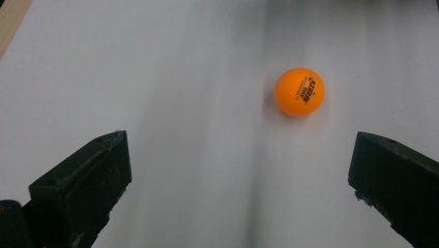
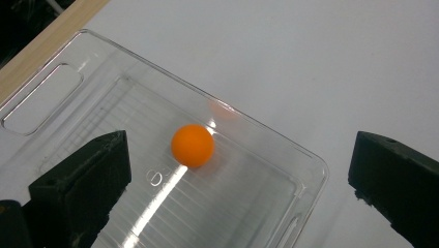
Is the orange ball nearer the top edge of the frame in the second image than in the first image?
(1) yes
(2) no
2
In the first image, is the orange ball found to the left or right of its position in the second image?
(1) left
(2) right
2
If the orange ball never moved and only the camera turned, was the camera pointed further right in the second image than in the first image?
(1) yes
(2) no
1
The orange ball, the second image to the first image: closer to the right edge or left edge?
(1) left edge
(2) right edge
2
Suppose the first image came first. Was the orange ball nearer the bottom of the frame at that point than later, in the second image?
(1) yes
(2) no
2
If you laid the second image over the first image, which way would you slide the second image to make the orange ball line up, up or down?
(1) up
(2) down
1
